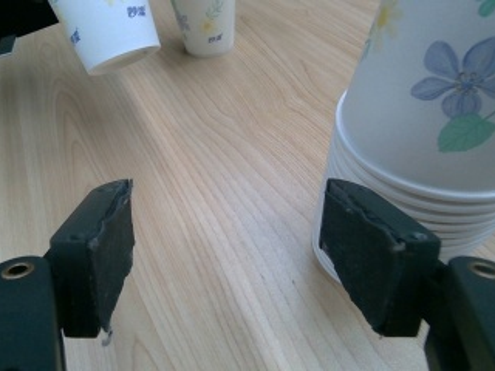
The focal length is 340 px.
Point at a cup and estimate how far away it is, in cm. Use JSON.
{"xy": [204, 16], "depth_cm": 31.3}
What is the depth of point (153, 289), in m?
0.20
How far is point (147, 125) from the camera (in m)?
0.30
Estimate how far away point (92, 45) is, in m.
0.20
